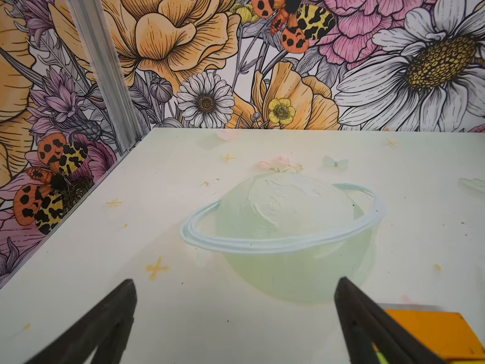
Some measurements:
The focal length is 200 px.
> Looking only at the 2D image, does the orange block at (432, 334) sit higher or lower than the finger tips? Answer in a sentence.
The orange block at (432, 334) is lower in the 2D image.
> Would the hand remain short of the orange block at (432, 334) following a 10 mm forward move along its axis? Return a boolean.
true
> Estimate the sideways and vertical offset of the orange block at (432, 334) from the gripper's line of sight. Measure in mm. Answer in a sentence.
Lining up the fingers on the orange block at (432, 334) means moving them 149 mm right and 84 mm down.
